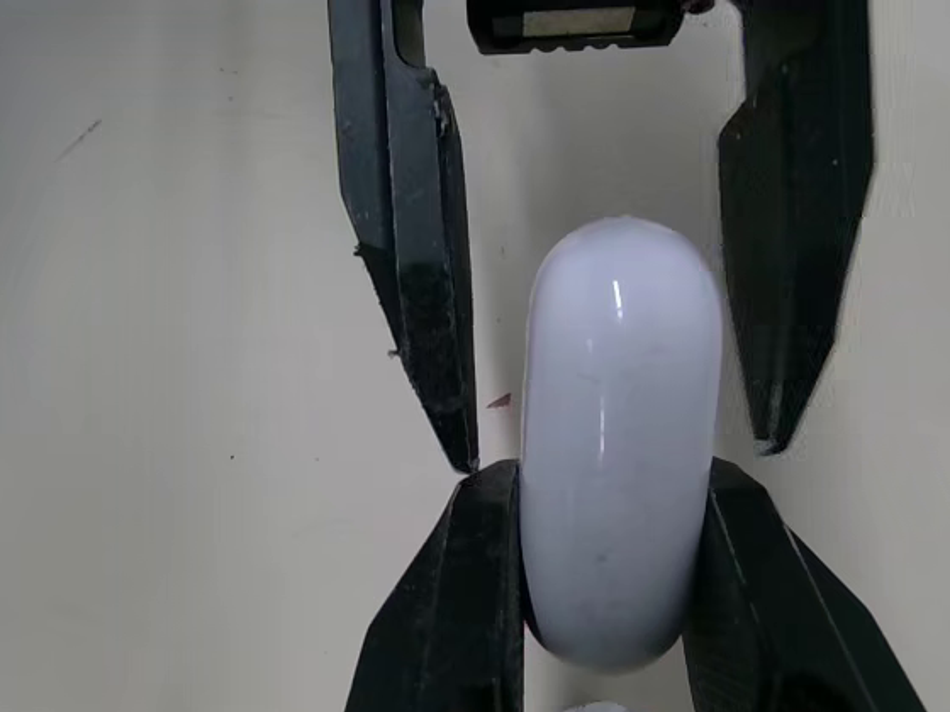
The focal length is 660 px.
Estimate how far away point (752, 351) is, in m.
0.099
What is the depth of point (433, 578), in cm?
6.6
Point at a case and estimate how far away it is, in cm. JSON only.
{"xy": [623, 339], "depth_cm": 6.8}
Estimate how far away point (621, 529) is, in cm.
6.8
